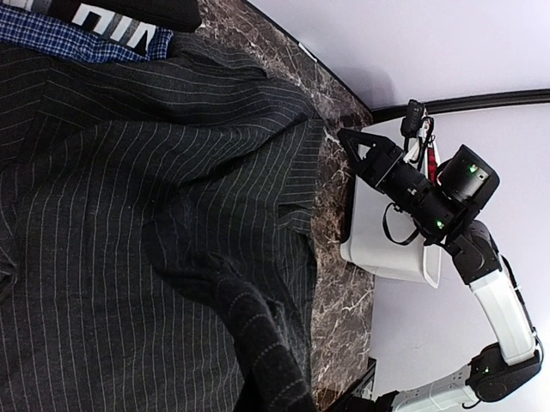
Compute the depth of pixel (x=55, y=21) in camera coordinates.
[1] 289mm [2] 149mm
2

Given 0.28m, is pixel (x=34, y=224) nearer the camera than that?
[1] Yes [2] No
1

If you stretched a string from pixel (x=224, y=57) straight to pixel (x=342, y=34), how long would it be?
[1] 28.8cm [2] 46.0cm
1

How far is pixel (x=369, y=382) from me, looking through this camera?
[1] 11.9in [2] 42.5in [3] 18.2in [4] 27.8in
4

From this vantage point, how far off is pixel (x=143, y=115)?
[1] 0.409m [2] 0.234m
2

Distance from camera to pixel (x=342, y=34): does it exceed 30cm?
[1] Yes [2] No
1

